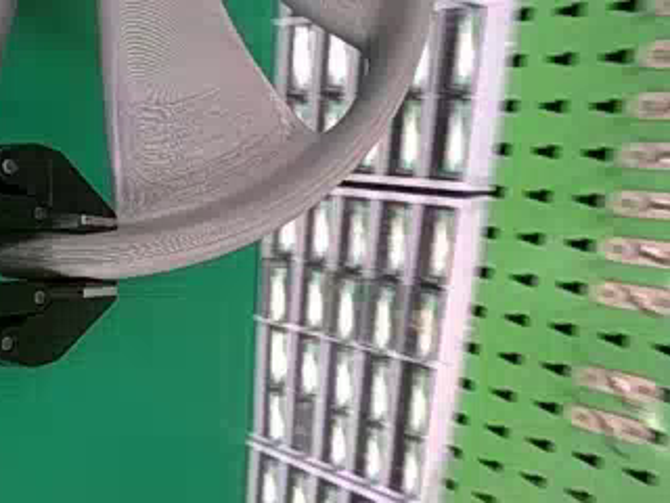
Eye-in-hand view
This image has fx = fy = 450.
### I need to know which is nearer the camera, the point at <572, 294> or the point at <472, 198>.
The point at <472, 198> is closer to the camera.

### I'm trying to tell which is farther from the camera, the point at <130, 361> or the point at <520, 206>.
Probably the point at <520, 206>.

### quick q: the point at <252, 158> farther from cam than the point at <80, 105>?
No

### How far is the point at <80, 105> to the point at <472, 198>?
Best guess: 35.4 centimeters.

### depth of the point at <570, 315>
About 53.9 centimeters.

